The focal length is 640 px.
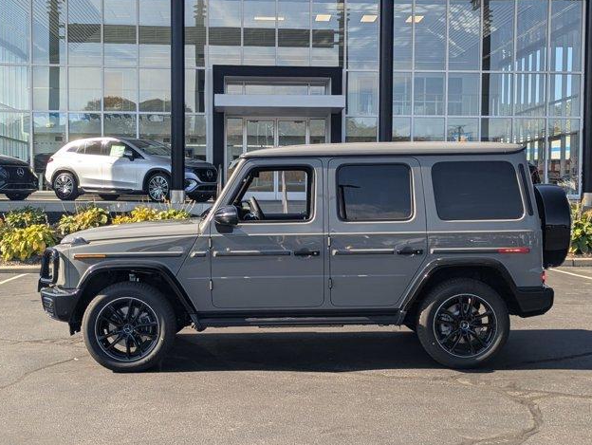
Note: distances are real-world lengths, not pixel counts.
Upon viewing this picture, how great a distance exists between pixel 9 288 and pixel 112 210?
13.9ft

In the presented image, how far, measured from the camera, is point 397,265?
574 centimetres

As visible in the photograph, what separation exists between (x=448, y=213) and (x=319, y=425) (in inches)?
92.3

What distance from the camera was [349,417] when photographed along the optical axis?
470 centimetres

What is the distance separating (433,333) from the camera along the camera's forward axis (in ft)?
18.9

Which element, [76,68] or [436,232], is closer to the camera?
[436,232]

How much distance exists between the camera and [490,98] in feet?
79.0

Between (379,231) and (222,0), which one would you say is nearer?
(379,231)

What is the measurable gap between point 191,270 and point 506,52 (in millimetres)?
21694

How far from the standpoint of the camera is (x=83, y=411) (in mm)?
4865

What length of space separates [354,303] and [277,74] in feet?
57.8

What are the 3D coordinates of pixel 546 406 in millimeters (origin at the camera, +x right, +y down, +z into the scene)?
(1937, 1421, 4921)

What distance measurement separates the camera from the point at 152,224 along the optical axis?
6.22m

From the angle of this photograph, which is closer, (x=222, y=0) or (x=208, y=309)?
(x=208, y=309)

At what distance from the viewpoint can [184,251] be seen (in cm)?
572

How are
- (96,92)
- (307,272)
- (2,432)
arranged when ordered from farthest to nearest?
(96,92)
(307,272)
(2,432)

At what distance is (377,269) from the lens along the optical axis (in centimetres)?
574

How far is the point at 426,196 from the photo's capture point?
19.0 ft

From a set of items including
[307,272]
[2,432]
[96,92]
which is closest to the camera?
[2,432]

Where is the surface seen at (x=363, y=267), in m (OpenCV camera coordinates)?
(0.61, 0.40, 5.74)

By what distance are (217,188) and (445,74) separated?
1176 centimetres

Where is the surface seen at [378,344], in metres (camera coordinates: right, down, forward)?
(0.89, 1.32, 6.90)

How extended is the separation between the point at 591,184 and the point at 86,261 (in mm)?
15365
